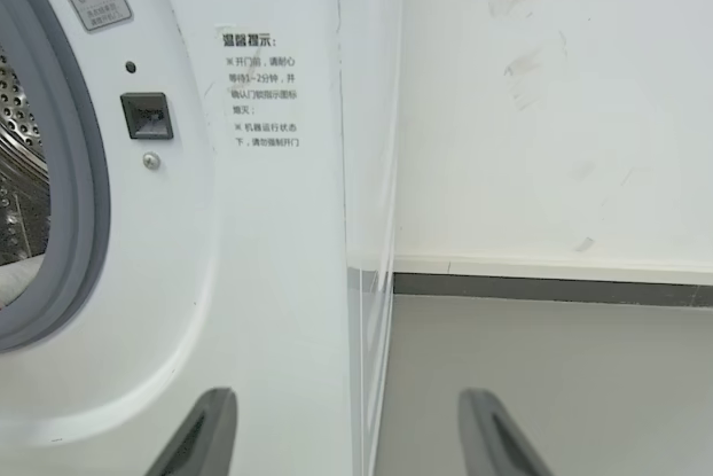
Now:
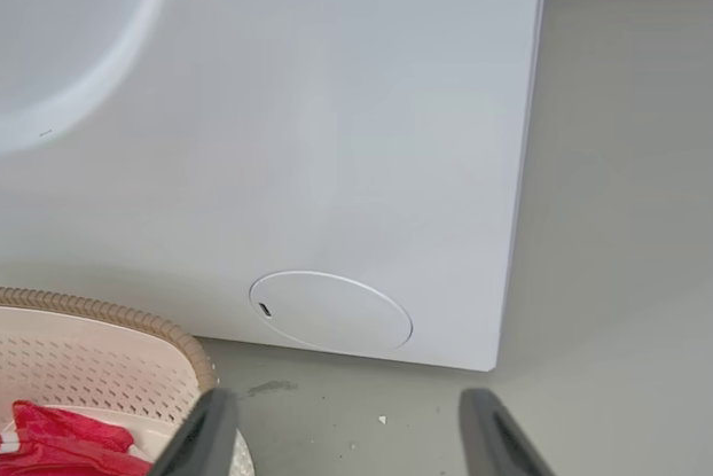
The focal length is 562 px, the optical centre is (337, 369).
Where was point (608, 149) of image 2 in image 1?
[437, 435]
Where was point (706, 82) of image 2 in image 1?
[500, 391]
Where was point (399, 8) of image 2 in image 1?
[284, 411]
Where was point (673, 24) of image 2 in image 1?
[478, 350]
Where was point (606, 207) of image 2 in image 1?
out of view
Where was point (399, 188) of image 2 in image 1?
out of view
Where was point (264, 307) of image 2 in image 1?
out of view
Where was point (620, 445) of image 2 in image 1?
out of view
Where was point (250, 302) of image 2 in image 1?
out of view
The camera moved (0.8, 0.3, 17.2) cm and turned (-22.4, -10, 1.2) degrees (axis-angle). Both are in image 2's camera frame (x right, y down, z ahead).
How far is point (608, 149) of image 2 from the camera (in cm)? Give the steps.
Match in image 1: (437, 435)
Lens distortion: small
Corrected for the turn = (437, 435) rotated by (22.4, 10, -1.2) degrees = (548, 205)
Shift in x = 548 - 608 = -60 px
Pixels from centre = 548 - 337 = 211 px
Depth = (focal length × move right - pixels from centre × move ahead) / shift = (562 × 0.8 - 211 × 17.2) / (-60) = (449.6 - 3629.2) / (-60) = -3179.6 / (-60) = 53.0 cm
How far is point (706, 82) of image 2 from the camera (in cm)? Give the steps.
Match in image 1: (500, 391)
Lens distortion: too large to triangulate
Estimated depth ≈ 53.3 cm
